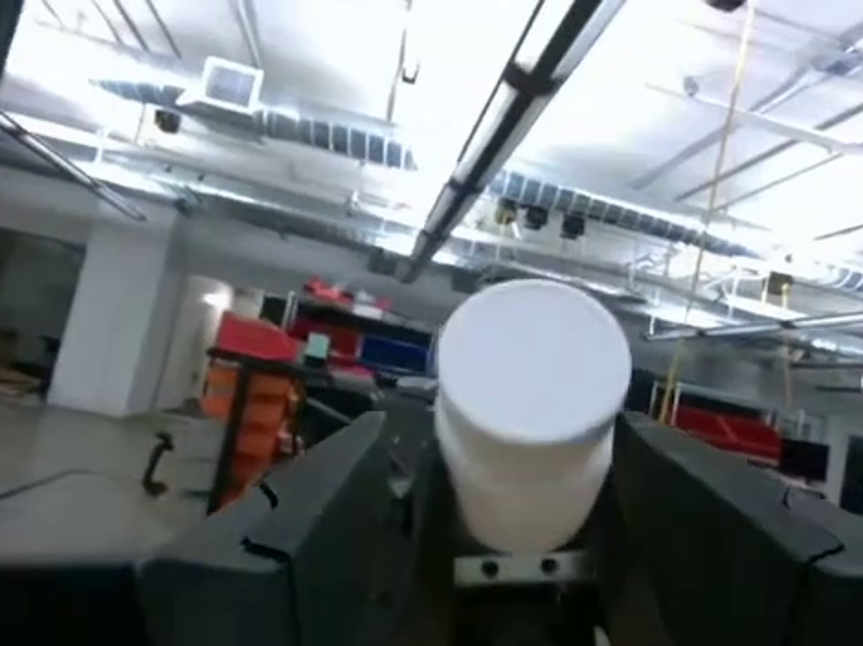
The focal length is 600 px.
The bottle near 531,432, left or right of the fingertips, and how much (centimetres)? 0.5 cm right.
